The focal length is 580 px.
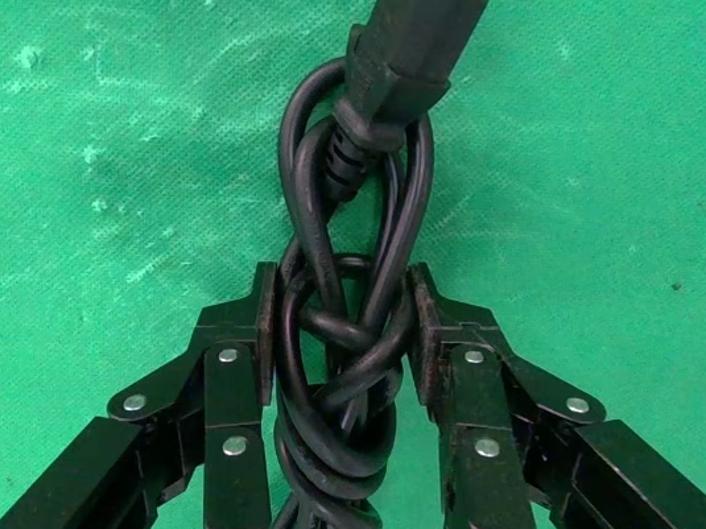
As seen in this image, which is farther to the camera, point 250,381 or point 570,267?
point 570,267

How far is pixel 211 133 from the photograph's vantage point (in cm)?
15.5

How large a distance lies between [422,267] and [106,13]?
0.349 feet

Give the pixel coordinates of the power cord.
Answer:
(347, 338)

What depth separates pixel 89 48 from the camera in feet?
0.480

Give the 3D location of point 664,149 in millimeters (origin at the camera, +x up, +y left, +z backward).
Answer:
(32, -86, -166)

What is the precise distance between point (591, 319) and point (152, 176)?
0.448 feet

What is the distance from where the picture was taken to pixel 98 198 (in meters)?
0.157

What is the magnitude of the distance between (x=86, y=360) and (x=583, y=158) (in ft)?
0.518

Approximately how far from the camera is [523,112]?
0.522 feet

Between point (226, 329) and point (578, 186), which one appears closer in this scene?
point (226, 329)

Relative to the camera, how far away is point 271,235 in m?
0.165

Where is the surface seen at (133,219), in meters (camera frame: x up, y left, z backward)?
(0.013, 0.063, -0.160)

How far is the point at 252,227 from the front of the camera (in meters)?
0.164

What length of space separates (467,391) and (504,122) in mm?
81

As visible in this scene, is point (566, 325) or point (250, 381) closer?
point (250, 381)

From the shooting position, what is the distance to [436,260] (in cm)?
17.0

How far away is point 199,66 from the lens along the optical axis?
0.150 m
